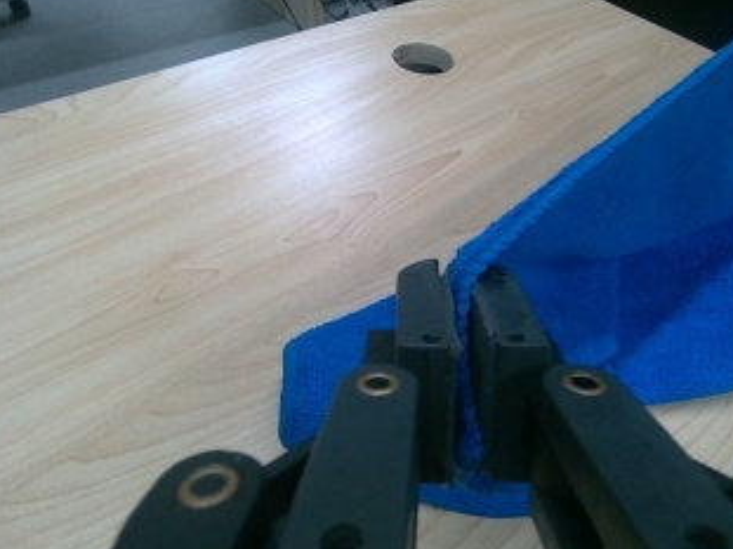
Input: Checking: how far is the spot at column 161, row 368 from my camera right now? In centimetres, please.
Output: 22.0
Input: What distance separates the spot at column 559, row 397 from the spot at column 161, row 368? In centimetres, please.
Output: 19.2
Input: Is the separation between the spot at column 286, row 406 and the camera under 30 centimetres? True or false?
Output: true
